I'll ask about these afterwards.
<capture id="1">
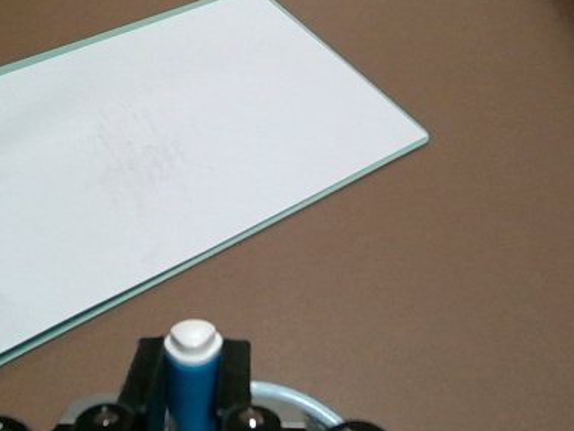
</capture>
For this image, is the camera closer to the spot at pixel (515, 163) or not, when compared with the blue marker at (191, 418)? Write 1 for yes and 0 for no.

0

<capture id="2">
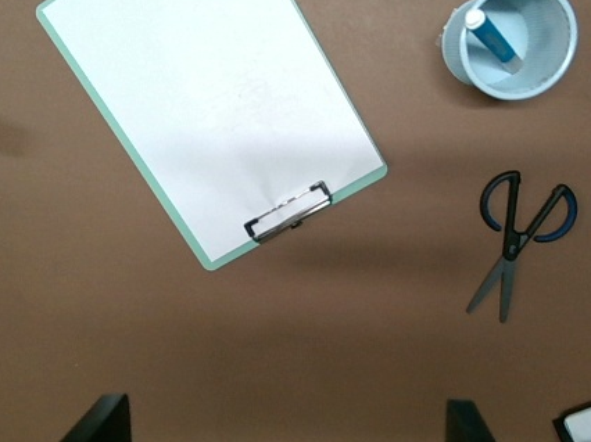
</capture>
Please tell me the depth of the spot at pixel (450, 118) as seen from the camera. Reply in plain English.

Estimated at 51.6 cm.

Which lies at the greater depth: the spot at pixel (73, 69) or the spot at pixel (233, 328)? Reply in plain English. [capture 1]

The spot at pixel (73, 69) is the more distant one.

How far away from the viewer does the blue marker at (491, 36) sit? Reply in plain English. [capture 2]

The depth is 42.6 cm.

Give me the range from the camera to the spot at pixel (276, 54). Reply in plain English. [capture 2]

Roughly 51.5 cm.

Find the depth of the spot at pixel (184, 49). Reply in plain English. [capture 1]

44.1 cm, roughly.

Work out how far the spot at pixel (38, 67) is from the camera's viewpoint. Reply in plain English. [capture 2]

Roughly 54.4 cm from the viewpoint.

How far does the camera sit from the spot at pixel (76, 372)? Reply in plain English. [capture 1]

Looks like 28.9 cm.

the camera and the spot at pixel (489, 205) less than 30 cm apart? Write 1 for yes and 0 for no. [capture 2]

0

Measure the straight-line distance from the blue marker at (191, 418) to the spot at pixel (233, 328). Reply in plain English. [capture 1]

I'd say 15.6 cm.

